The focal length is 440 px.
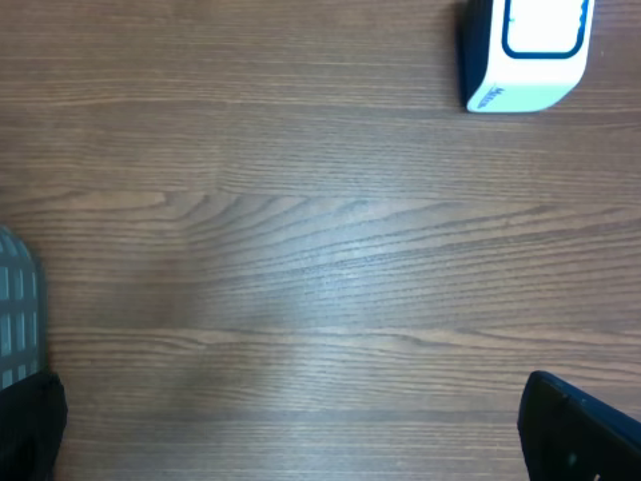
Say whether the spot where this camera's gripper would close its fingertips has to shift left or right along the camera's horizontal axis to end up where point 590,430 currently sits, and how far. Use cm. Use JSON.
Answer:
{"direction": "right", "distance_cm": 5.1}

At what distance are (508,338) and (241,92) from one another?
0.34 metres

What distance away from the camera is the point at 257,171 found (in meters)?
0.41

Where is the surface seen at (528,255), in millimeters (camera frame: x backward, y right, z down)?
(-434, 199, 15)

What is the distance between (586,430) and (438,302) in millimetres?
347

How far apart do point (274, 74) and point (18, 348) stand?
31.9 centimetres

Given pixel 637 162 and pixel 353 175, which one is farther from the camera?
pixel 637 162

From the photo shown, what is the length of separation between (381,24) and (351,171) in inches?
6.14

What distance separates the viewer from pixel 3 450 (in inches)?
2.83

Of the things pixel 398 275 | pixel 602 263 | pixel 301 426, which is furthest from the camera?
pixel 602 263

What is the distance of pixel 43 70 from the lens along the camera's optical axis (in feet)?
1.27

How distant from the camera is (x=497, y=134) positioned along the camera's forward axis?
1.458ft

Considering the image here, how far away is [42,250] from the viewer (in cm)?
37.0

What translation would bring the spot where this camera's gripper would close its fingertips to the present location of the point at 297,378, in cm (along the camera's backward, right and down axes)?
(-29.4, -1.3, 9.0)

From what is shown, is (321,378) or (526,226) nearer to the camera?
(321,378)

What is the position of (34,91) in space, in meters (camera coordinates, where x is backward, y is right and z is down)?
(-0.384, -0.269, -0.140)

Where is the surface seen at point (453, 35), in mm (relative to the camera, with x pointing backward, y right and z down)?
(-450, 134, -208)

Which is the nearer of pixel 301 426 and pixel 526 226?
pixel 301 426

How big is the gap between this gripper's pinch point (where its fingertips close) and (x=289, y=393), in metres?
0.31

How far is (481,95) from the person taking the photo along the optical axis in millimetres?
409

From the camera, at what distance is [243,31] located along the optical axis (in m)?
0.42

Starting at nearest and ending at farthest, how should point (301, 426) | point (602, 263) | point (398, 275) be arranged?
point (301, 426) → point (398, 275) → point (602, 263)

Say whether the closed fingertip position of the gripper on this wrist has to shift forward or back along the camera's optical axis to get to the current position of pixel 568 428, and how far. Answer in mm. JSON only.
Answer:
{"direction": "back", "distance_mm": 19}

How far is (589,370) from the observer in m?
0.43

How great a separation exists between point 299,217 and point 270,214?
28 millimetres

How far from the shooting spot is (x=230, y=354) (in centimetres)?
38.3

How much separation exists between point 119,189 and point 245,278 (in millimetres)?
142
